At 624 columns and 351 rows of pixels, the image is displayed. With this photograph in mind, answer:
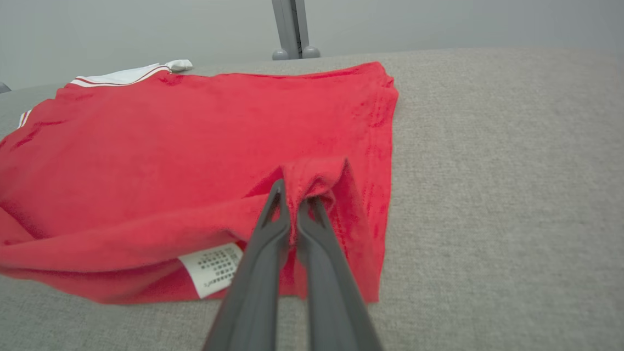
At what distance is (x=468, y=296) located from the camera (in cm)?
13.8

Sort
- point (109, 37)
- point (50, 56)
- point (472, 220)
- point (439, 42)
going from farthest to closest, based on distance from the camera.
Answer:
1. point (50, 56)
2. point (109, 37)
3. point (439, 42)
4. point (472, 220)

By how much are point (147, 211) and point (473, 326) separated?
0.210 m

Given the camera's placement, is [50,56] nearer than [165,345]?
No

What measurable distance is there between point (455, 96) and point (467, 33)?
40.5 cm

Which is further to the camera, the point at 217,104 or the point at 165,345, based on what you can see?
the point at 217,104

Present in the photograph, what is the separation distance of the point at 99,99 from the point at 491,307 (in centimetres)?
42.5

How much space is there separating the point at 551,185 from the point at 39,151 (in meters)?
0.443

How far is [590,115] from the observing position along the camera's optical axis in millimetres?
211

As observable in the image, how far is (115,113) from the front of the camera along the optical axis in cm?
27.7

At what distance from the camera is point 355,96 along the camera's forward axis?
243 millimetres

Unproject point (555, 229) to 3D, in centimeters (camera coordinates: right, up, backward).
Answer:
(13.8, -3.1, -15.5)

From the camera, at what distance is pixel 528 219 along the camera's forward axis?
0.160 meters

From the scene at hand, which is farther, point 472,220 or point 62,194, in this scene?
point 62,194

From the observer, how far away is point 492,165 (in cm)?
18.6

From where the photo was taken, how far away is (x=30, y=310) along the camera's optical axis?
15.1 cm

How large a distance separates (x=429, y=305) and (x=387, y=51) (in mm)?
566

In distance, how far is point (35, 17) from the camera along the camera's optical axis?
0.585 m

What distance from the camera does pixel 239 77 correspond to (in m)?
0.298

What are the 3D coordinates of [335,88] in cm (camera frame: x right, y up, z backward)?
(2.2, 8.5, -26.0)

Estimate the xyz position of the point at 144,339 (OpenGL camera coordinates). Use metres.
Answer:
(-0.090, -0.088, -0.137)

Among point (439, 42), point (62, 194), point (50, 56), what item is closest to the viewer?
point (62, 194)

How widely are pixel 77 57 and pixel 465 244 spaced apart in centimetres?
96.1
